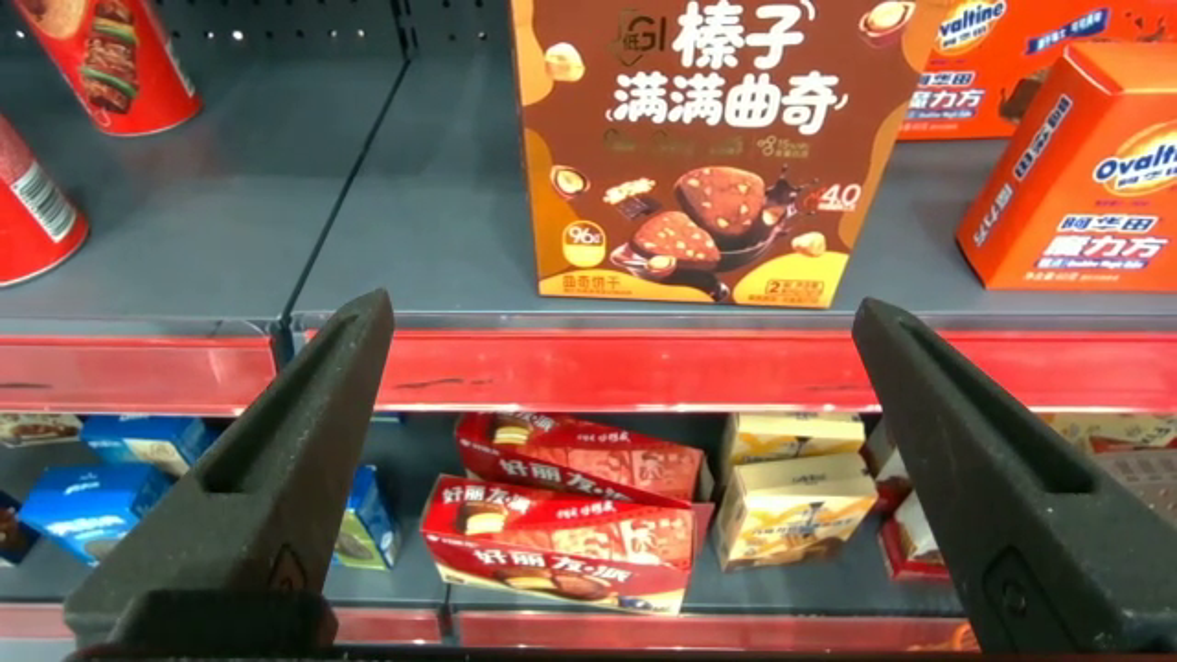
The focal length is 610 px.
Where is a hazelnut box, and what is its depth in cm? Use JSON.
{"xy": [710, 148], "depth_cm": 21.7}
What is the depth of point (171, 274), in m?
0.31
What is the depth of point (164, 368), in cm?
29.6
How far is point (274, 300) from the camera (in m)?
0.30
